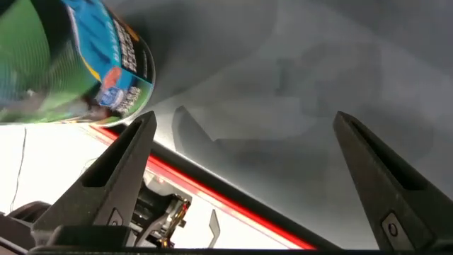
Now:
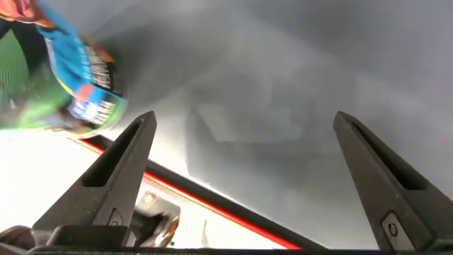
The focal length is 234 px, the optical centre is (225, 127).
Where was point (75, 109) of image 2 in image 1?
[100, 96]
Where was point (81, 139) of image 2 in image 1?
[103, 128]
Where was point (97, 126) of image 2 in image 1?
[121, 114]
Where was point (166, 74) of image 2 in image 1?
[197, 61]
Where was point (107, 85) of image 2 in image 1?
[134, 70]
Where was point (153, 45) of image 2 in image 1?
[185, 28]
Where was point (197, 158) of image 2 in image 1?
[225, 157]
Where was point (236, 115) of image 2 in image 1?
[272, 113]
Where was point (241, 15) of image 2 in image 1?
out of view
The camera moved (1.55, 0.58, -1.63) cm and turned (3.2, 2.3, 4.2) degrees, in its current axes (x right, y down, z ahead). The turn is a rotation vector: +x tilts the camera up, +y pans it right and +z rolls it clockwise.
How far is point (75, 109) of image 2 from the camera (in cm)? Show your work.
In image 1: (100, 96)
Lens distortion: small
Corrected for the turn = (100, 96) rotated by (-3.2, -2.3, -4.2) degrees = (87, 118)
Disparity in x = 87 - 75 = 12 px
Pixels from centre = 87 - 225 = -138 px
Depth = (focal length * move right - pixels from centre * move ahead) / disparity = (234 * 1.55 - (-138) * (-1.63)) / 12 = (362.7 - 224.94) / 12 = 137.76 / 12 = 11.5 cm
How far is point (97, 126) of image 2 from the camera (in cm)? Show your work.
In image 1: (121, 114)
Lens distortion: small
Corrected for the turn = (121, 114) rotated by (-3.2, -2.3, -4.2) degrees = (109, 135)
Disparity in x = 109 - 97 = 12 px
Pixels from centre = 109 - 225 = -116 px
Depth = (focal length * move right - pixels from centre * move ahead) / disparity = (234 * 1.55 - (-116) * (-1.63)) / 12 = (362.7 - 189.08) / 12 = 173.62 / 12 = 14.5 cm
